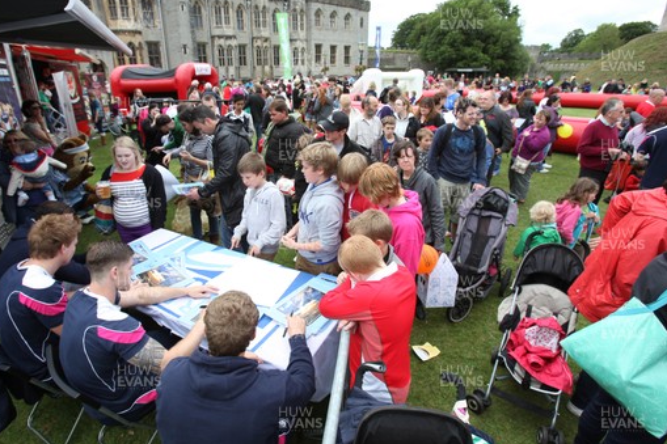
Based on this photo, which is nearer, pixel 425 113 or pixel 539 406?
pixel 539 406

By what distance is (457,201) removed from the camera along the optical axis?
5187 mm

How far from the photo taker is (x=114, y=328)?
6.10 feet

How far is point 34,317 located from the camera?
2062 mm

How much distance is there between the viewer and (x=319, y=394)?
2375 mm

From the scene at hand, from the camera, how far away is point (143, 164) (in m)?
3.66

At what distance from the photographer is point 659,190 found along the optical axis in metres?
2.59

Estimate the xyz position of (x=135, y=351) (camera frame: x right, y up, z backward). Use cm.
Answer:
(-110, -72, -188)

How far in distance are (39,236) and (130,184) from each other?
4.78 ft

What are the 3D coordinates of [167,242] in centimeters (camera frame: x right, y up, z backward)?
(-166, -21, -335)

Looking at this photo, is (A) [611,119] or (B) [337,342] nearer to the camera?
(B) [337,342]

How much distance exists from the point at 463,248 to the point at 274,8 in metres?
39.9

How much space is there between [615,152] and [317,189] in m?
4.65

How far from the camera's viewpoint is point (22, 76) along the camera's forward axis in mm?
7968

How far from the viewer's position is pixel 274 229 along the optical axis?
321 cm

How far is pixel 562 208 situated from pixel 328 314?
143 inches

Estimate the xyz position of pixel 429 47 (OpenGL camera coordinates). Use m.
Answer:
(11.77, 21.73, -43.19)

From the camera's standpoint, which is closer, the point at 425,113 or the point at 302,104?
the point at 425,113

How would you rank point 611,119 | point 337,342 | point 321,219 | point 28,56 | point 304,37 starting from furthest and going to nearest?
point 304,37 → point 28,56 → point 611,119 → point 321,219 → point 337,342

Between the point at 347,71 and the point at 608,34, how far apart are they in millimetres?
70019

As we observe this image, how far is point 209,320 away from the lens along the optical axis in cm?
151

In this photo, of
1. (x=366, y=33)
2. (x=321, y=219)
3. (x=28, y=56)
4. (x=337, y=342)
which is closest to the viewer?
(x=337, y=342)

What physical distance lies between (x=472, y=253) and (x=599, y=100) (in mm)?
17536
